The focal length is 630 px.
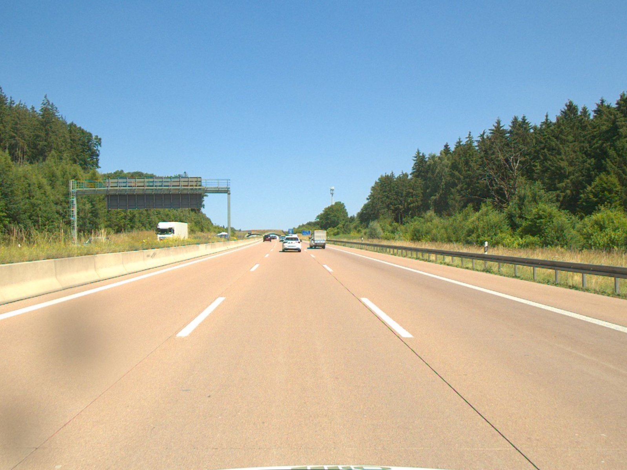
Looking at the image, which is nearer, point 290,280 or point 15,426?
point 15,426

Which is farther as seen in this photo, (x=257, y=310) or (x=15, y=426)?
(x=257, y=310)

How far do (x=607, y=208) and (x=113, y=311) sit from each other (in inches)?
2692

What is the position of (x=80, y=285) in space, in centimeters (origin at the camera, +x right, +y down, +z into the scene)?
(-689, 142, 1861)

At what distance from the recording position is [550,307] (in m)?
13.9

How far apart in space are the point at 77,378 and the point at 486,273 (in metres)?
22.0

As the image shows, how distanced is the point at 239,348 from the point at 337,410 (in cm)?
324

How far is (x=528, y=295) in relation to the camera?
55.0 feet

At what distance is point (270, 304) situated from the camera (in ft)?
46.0

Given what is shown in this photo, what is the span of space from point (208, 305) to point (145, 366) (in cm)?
639

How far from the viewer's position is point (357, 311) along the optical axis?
12.8 meters

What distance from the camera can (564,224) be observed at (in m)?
69.5

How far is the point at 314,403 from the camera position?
5.85 meters

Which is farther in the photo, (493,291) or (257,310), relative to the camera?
(493,291)

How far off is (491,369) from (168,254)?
90.8ft

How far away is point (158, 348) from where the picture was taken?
853cm

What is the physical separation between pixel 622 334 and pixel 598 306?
4293 mm

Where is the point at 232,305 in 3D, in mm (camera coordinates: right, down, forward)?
(-1777, 1467, 13844)

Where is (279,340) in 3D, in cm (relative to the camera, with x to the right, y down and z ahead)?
(-49, 148, 926)

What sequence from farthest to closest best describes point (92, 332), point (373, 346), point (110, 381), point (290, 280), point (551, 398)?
point (290, 280) > point (92, 332) > point (373, 346) > point (110, 381) > point (551, 398)

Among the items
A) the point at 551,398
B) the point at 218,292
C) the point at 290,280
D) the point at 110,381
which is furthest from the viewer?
the point at 290,280

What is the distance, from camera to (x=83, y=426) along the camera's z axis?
202 inches

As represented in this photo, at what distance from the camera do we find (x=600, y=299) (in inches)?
626
